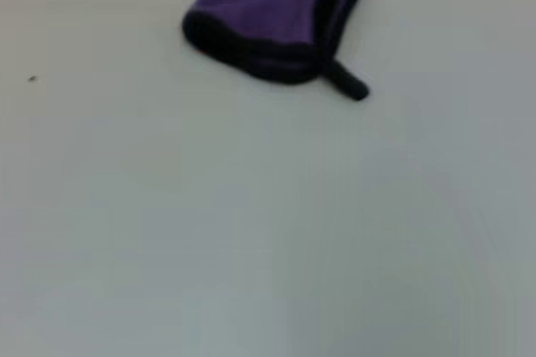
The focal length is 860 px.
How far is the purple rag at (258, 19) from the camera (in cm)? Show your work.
Physical span ≈ 11.0 cm
Endpoints: (184, 19), (349, 19)
Span in the image = 349 − 184 = 165 px
Depth = focal length × physical span / span in the image = 860 × 11.0 / 165 = 57.3 cm
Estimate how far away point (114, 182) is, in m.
0.535
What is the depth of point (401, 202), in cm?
53.3
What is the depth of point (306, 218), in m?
0.527
